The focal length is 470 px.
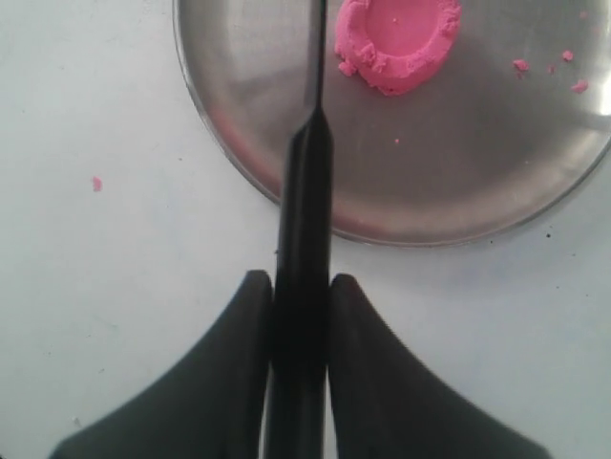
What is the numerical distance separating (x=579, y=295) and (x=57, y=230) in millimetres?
302

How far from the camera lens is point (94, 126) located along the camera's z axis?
0.929ft

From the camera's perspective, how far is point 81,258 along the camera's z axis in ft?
0.892

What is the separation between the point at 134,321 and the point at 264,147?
123mm

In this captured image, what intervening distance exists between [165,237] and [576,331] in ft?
0.786

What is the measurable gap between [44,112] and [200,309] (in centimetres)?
15.1

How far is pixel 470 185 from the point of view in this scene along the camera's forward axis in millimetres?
263

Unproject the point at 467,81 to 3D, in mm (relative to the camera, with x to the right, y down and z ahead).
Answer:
(94, -73, 272)

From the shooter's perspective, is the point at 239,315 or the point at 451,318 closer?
the point at 239,315

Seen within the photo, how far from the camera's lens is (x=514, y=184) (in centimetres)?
26.4

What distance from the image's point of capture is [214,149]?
28.1cm

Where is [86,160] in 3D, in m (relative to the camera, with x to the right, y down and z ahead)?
(-0.129, -0.029, 0.281)

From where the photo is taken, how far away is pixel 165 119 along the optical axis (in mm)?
284

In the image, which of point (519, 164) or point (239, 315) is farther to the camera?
point (519, 164)

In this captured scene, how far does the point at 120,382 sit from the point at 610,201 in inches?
11.77

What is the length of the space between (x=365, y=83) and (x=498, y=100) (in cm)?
7.7

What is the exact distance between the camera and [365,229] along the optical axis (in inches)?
10.10

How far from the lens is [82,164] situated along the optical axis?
28.0 cm

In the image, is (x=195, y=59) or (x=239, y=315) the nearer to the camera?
(x=239, y=315)

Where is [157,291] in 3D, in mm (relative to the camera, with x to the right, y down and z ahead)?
(-84, 47, 269)

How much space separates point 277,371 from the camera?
0.110 metres
